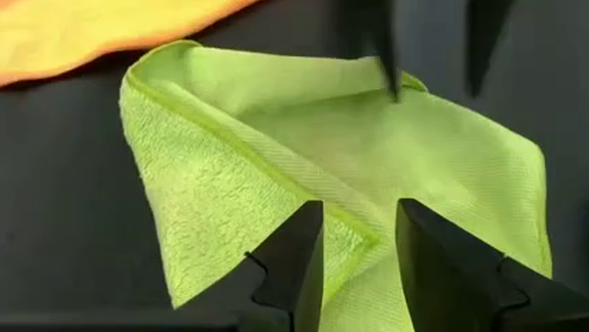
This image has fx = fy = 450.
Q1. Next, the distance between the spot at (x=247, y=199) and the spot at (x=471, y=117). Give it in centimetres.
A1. 13.6

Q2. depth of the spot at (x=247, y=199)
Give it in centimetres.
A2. 23.8

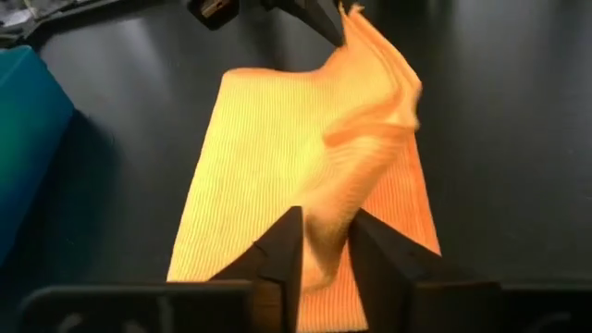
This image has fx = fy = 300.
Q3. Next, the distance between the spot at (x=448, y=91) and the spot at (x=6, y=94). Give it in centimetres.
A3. 36.1

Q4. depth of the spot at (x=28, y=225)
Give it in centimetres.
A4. 23.0

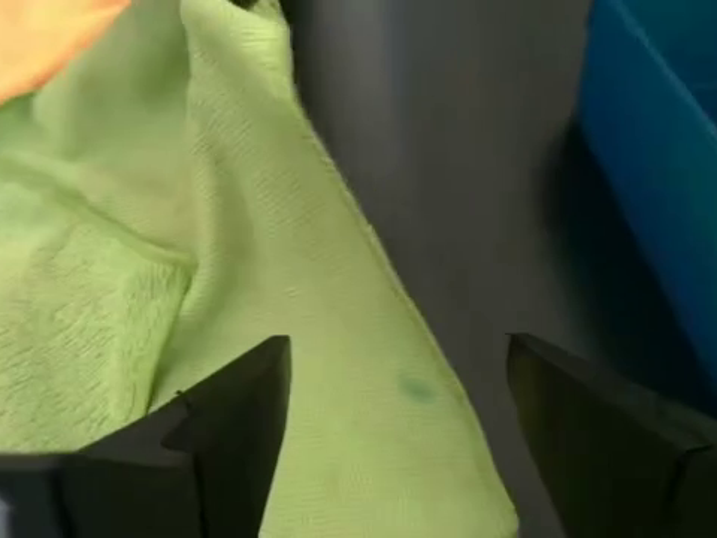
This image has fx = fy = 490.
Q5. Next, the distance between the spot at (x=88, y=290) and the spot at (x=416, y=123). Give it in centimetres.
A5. 18.2

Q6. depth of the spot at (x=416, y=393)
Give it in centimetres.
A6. 17.7

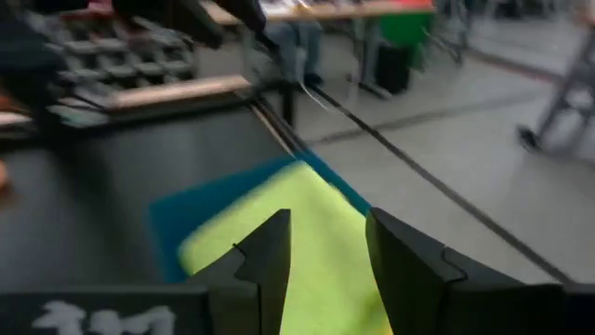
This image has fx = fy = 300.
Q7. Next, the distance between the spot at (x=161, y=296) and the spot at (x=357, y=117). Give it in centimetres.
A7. 251.8

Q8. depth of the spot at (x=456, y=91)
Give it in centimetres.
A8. 293.4

